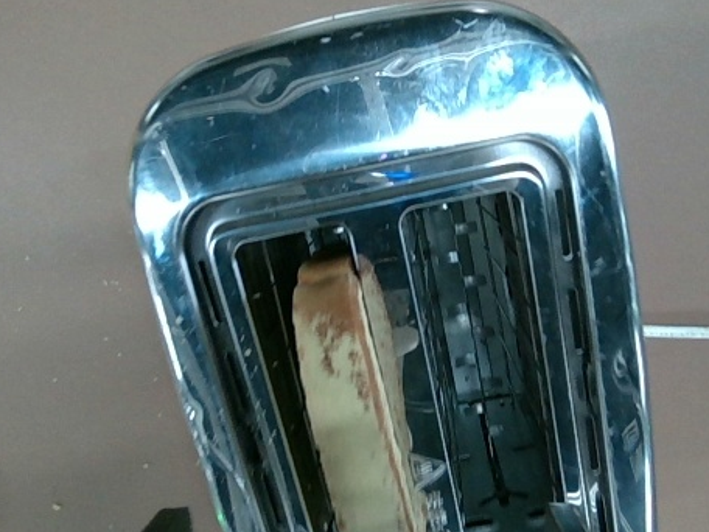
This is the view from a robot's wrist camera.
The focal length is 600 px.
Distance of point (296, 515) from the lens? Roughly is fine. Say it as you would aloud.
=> Two hundred six millimetres
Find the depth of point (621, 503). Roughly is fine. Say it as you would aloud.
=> One hundred ninety-four millimetres
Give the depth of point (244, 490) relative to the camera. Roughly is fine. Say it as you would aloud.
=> Two hundred four millimetres
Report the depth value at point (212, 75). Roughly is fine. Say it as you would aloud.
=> One hundred seventy-eight millimetres
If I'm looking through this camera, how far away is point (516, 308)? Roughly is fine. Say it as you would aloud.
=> One hundred ninety-eight millimetres
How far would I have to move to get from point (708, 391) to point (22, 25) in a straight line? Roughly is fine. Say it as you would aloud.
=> Four hundred sixty-one millimetres
